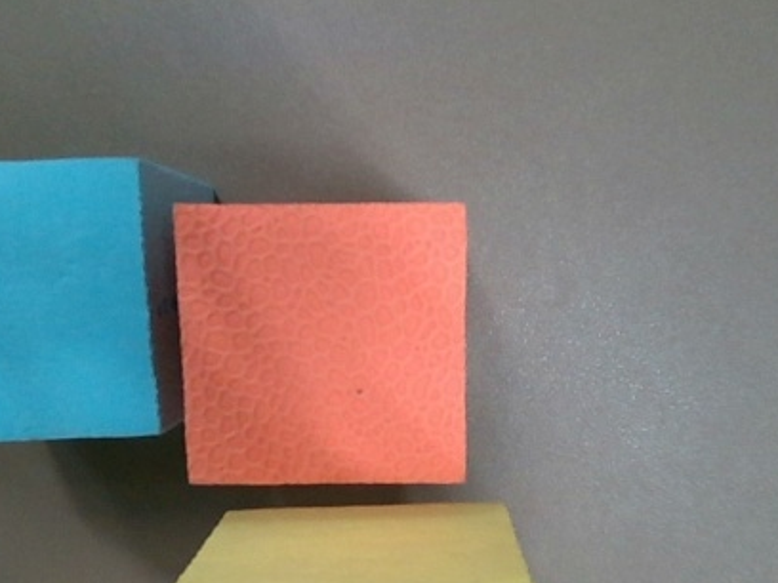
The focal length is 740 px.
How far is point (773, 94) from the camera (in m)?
0.202
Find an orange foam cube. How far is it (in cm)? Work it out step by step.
Location: (323, 309)
Edge pixels: (184, 343), (464, 343)
Size in the image = 464 - 184 = 280 px
Actual size ≈ 5.7 cm
Depth = focal length × actual size / size in the image = 740 × 5.7 / 280 = 15.1 cm
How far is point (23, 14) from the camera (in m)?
0.197
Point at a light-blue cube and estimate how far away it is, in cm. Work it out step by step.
Location: (18, 281)
Edge pixels: (29, 162), (39, 438)
Size in the image = √((39 - 29)² + (438 - 162)²) = 276 px
Actual size ≈ 5.7 cm
Depth = focal length × actual size / size in the image = 740 × 5.7 / 276 = 15.3 cm
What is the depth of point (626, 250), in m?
0.208
